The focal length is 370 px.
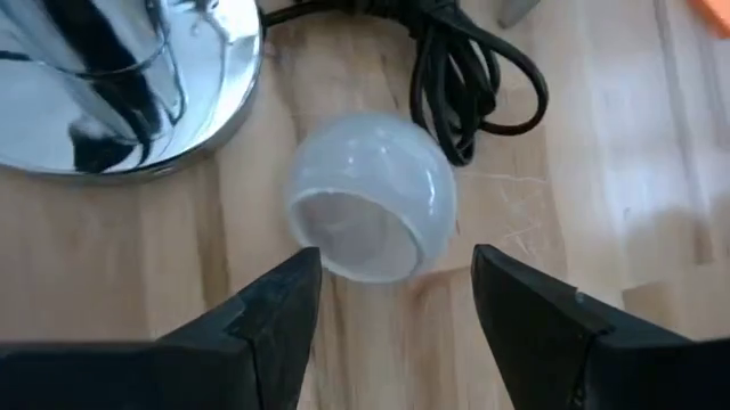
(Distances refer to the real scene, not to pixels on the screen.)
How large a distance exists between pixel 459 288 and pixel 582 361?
94 millimetres

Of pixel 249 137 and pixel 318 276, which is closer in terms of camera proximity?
pixel 318 276

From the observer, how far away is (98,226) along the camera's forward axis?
0.11 meters

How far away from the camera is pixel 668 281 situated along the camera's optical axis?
0.673ft

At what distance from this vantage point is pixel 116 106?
0.11 m

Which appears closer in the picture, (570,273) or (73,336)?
(73,336)

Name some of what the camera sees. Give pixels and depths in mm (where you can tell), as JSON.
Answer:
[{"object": "small white frosted lightbulb", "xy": [371, 211], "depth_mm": 112}, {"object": "shiny round metal socket", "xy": [127, 80]}]

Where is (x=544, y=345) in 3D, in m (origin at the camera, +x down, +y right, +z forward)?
(0.027, 0.035, 0.072)

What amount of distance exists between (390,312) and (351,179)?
0.06 meters

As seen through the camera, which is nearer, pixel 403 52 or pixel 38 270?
pixel 38 270

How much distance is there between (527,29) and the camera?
186 mm

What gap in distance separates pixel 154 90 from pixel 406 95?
94 millimetres

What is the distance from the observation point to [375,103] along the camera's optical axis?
0.493 ft

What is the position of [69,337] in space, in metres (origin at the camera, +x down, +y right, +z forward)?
(0.038, -0.085, 0.105)

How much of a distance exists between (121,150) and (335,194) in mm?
64

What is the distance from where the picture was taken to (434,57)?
5.54 inches

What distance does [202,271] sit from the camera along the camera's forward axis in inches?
4.72

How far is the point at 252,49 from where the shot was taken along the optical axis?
4.84 inches
